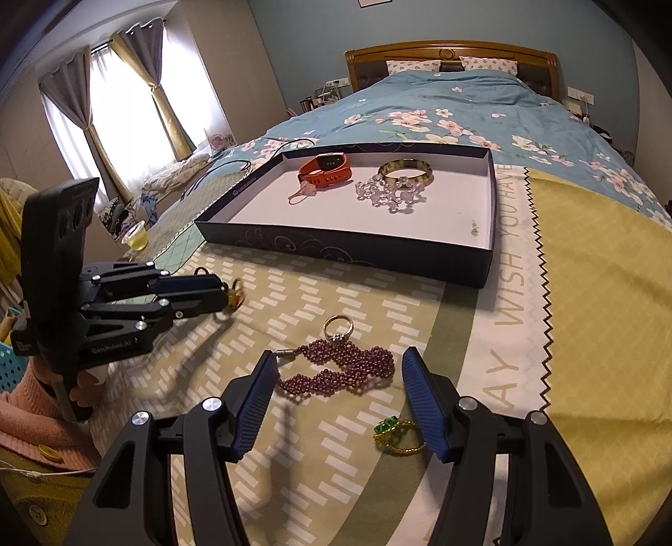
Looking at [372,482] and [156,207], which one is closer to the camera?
[372,482]

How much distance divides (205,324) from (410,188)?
0.229m

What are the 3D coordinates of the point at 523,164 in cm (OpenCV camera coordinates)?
(38.3, -26.1, 38.1)

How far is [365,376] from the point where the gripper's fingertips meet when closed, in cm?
1.7

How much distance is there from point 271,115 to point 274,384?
2.997 m

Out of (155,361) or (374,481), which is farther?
(155,361)

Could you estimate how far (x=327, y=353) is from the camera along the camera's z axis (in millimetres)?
147

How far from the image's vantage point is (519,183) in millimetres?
210

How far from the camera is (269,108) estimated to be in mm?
2220

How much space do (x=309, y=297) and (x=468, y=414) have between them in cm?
13.2

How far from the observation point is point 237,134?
2054 mm

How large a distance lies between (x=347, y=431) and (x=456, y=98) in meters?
1.363

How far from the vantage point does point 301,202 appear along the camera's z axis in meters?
0.277

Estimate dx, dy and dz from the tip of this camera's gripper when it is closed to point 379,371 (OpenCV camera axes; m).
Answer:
(0.021, 0.006, 0.001)

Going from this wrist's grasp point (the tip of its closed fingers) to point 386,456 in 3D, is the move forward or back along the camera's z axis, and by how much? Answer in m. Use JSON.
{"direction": "back", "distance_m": 0.029}

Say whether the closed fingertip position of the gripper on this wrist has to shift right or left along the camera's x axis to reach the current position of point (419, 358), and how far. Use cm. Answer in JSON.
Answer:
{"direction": "right", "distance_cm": 3.5}

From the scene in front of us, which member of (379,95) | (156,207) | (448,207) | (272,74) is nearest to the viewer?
(448,207)

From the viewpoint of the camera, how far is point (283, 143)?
922mm

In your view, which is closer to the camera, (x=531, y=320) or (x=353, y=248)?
(x=531, y=320)

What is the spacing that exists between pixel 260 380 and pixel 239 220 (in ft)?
0.815

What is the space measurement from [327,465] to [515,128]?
3.327ft

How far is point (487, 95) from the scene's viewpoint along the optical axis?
958 mm

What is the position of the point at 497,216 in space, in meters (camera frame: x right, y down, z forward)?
(0.141, -0.066, 0.189)

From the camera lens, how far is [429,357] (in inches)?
5.07

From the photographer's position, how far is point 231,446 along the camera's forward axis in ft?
0.202

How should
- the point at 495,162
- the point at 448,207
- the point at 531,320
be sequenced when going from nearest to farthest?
the point at 531,320
the point at 448,207
the point at 495,162

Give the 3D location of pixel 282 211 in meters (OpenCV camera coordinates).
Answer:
(-0.062, -0.088, 0.274)
